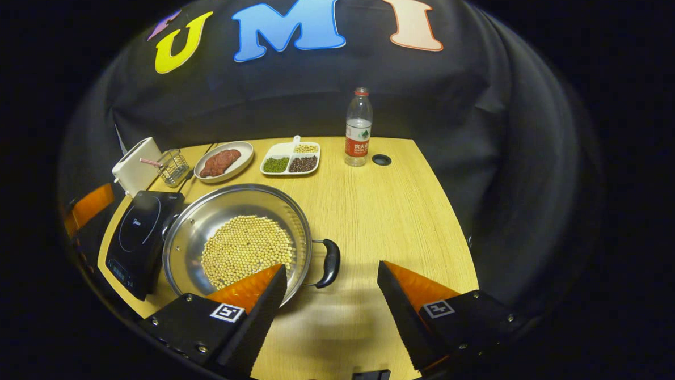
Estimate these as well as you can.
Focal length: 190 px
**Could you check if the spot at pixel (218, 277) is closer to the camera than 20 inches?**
Yes

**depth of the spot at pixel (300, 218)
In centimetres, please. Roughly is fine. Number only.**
27

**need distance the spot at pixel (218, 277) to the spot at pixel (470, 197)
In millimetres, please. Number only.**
848

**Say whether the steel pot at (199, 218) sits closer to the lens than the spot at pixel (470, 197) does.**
Yes

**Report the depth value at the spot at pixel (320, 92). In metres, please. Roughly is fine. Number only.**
0.48

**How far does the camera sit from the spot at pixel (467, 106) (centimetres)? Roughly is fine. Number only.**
44

